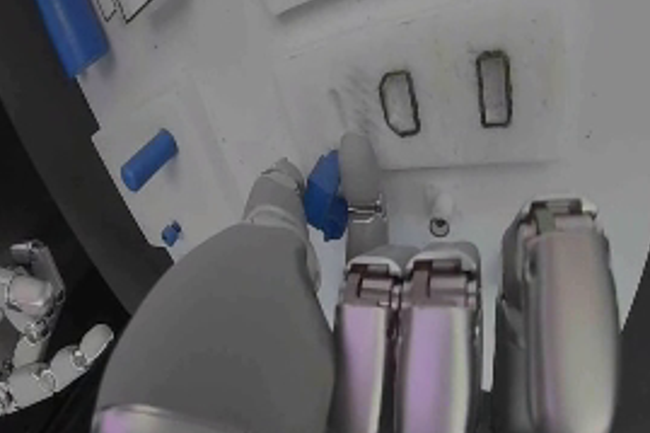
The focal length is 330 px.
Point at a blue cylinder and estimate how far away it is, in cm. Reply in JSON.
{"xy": [160, 146], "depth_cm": 18.7}
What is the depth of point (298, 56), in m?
0.131
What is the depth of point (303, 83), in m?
0.138
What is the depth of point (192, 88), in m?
0.179
